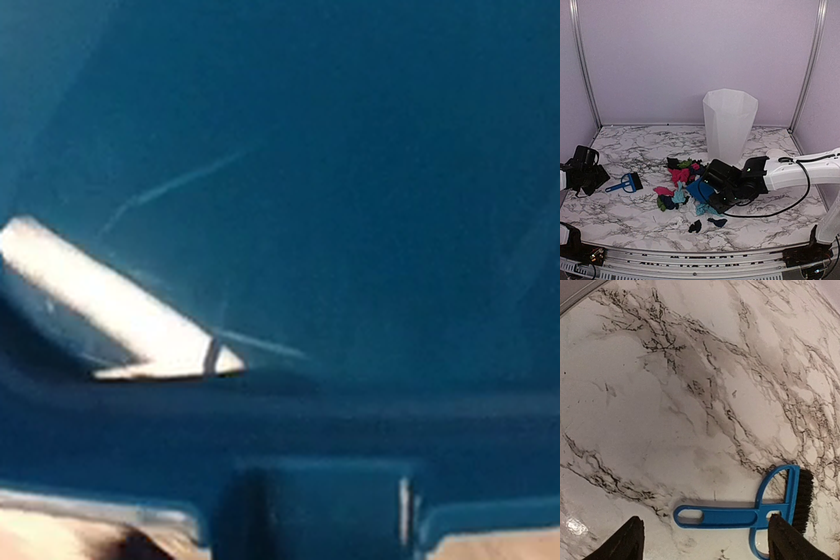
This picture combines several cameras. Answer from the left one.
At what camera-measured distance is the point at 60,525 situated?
16.6 centimetres

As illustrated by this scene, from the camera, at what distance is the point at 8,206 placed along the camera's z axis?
0.107 metres

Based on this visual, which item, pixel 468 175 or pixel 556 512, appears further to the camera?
pixel 468 175

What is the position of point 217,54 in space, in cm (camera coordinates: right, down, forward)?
(-0.8, -2.8, 10.7)

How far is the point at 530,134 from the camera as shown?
4.08 inches

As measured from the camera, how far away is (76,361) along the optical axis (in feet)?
0.348

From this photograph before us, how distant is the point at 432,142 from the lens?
10.5 cm

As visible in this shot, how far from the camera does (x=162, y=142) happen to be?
10.7 cm

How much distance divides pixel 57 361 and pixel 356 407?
0.119 ft

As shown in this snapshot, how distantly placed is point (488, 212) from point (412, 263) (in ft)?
0.037

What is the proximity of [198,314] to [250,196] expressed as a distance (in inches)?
0.61

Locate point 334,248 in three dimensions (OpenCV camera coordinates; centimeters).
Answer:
(0.7, -0.4, 10.6)

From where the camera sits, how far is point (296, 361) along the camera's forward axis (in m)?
0.105

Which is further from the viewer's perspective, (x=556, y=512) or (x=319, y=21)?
(x=319, y=21)

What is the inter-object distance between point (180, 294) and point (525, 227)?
4.2 cm

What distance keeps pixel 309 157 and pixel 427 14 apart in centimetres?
2.3

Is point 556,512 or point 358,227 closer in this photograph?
point 556,512

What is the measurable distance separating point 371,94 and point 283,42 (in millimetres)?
13

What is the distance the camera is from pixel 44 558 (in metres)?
0.167

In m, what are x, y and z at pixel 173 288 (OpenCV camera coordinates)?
(-0.013, 0.001, 0.107)

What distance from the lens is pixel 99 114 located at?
10.8 centimetres
